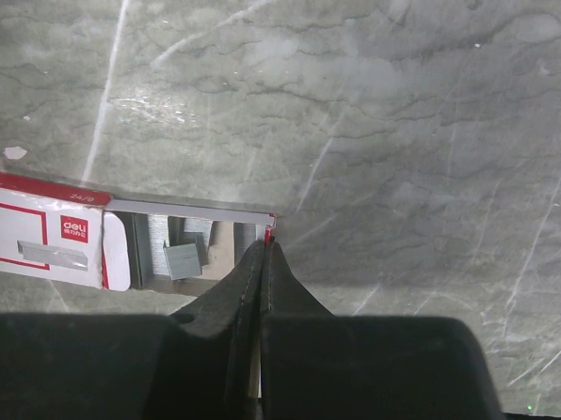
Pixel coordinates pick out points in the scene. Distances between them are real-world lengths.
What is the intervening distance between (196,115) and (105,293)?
95 mm

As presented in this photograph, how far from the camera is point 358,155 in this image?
131 millimetres

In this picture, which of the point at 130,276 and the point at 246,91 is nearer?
the point at 246,91

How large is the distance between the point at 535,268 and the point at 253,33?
5.75 inches

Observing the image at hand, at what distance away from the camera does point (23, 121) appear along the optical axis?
12.7 centimetres

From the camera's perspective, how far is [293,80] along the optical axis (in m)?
0.119

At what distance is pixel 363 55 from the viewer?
115mm

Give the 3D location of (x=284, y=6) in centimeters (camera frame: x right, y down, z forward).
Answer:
(0.1, -6.1, 10.8)

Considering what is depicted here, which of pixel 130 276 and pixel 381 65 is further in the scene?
pixel 130 276

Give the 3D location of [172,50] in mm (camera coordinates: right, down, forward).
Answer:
(-34, -50, 115)

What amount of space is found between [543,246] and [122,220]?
0.166 metres

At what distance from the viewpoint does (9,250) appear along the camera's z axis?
0.144 meters

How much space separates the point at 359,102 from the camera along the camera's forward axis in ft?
0.400

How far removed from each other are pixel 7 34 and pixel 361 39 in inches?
4.34

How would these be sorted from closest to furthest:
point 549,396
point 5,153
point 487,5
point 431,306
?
point 487,5 < point 5,153 < point 431,306 < point 549,396

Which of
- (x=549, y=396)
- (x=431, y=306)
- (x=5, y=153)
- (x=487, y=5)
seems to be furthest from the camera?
(x=549, y=396)

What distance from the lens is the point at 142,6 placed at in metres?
0.109

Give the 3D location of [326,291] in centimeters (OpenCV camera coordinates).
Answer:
(2.0, 3.6, 16.3)

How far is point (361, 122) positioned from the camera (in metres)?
0.125

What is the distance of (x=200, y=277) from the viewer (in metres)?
0.157

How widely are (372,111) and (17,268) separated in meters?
0.151

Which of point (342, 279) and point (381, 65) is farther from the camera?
point (342, 279)

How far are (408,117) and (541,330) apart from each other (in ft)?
0.419
